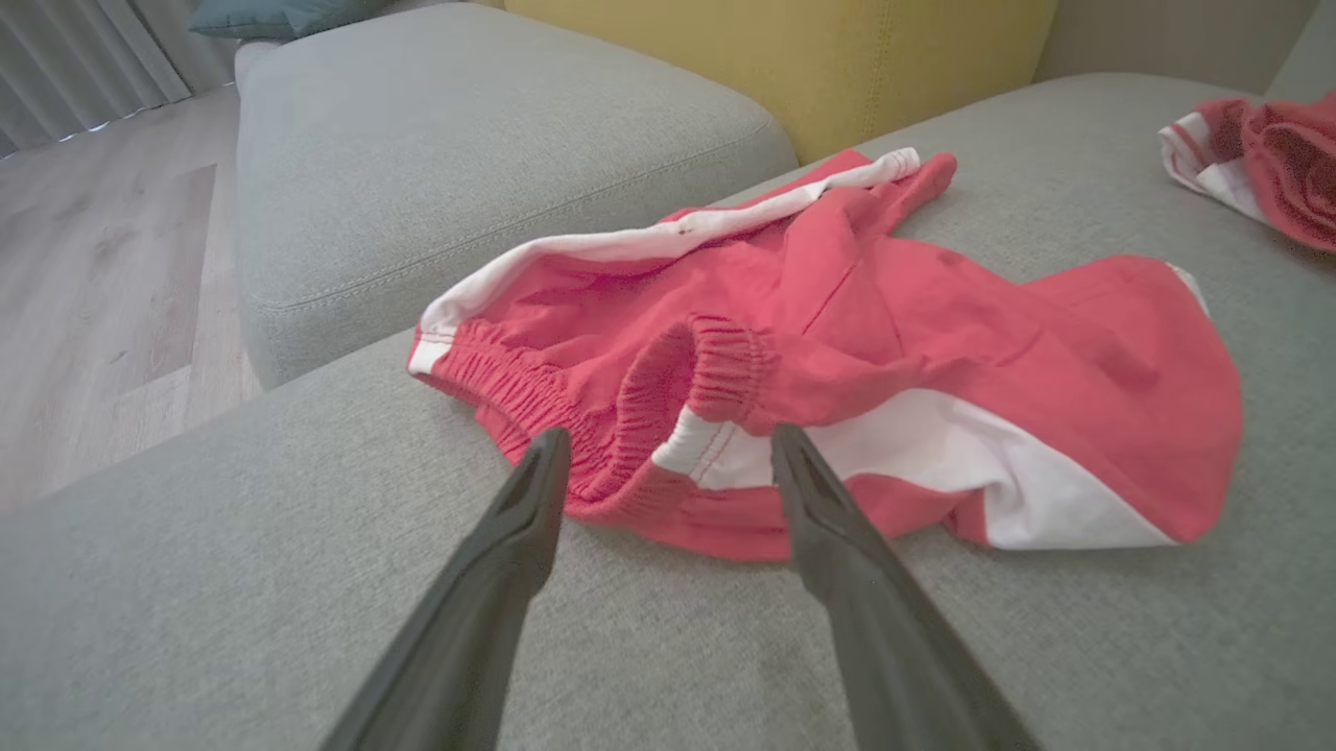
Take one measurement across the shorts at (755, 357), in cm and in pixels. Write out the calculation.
Actual size ≈ 28.5 cm
Edges: (407, 370), (1221, 340)
Size in pixels = √((1221 − 407)² + (370 − 340)²) = 815 px
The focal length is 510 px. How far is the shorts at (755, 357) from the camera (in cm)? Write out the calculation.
Distance = focal length × actual size ÷ size in pixels = 510 × 28.5 ÷ 815 = 17.8 cm
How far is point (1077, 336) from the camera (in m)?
0.16
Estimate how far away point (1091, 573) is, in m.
0.14
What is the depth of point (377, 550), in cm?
17.5
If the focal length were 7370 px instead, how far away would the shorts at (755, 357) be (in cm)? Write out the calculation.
Distance = focal length × actual size ÷ size in pixels = 7370 × 28.5 ÷ 815 = 257.7 cm
